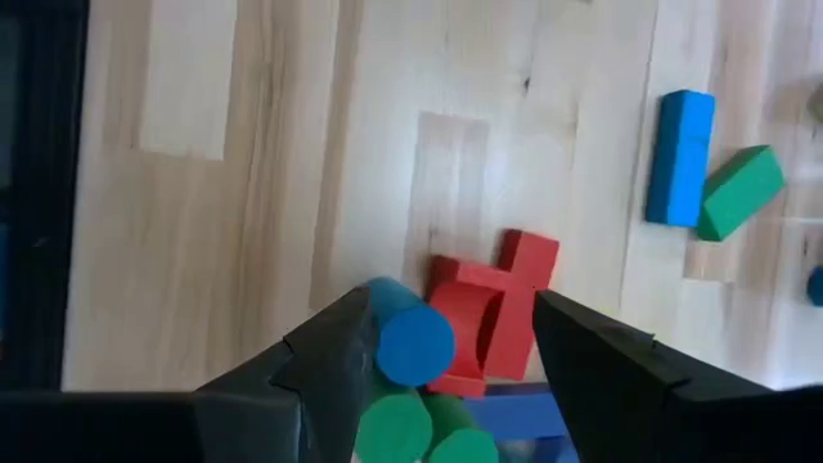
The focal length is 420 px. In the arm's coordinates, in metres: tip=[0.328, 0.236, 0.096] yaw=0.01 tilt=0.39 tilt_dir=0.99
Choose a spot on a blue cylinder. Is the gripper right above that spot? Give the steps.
Blue cylinder: pixel (412, 345)
Where the gripper would land: (394, 265)
Error right in the picture ≈ -0.004 m
Error up in the picture ≈ -0.023 m
Picture right, in the arm's axes = (cos(yaw), sin(yaw)) = (cos(0.01), sin(0.01)) = (1.000, 0.010)
Picture up, in the arm's axes = (-sin(yaw), cos(yaw)) = (-0.010, 1.000)
Move = error right × picture right + error up × picture up = -0.004 × (1.000, 0.010) + (-0.023) × (-0.010, 1.000) = (-0.004, -0.023) m
Target = tip + move = (0.328, 0.236) + (-0.004, -0.023) = (0.324, 0.213) m
Distance to move = √((-0.004)² + (-0.023)²) = 0.023 m
Lined up (within 0.02 m)? 0.023 ≥ 0.02, so no
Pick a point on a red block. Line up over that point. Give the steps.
Red block: pixel (495, 315)
Where the gripper would land: (394, 265)
Error right in the picture ≈ 0.049 m
Error up in the picture ≈ -0.025 m
Picture right, in the arm's axes = (cos(yaw), sin(yaw)) = (cos(0.01), sin(0.01)) = (1.000, 0.010)
Picture up, in the arm's axes = (-sin(yaw), cos(yaw)) = (-0.010, 1.000)
Move = error right × picture right + error up × picture up = 0.049 × (1.000, 0.010) + (-0.025) × (-0.010, 1.000) = (0.049, -0.025) m
Target = tip + move = (0.328, 0.236) + (0.049, -0.025) = (0.377, 0.211) m
Distance to move = √(0.049² + (-0.025)²) = 0.055 m
Lined up before moving (within 0.02 m)? 0.055 ≥ 0.02, so no
